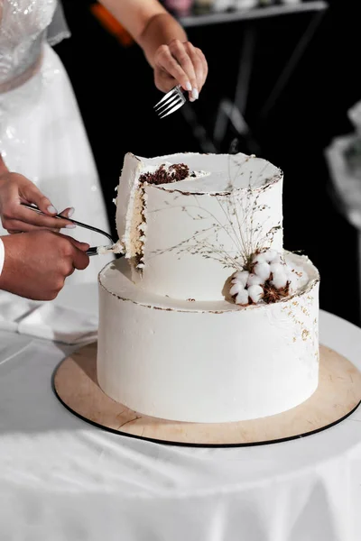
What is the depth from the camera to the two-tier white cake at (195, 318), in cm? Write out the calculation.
Edges: (207, 154), (207, 422)
Actual size across the line of sight ≈ 29.2 cm
Size in pixels = 422 - 154 = 268 px
Focal length ≈ 1300 px
Distance from the camera = focal length * actual size / size in pixels = 1300 * 29.2 / 268 = 141.6 cm
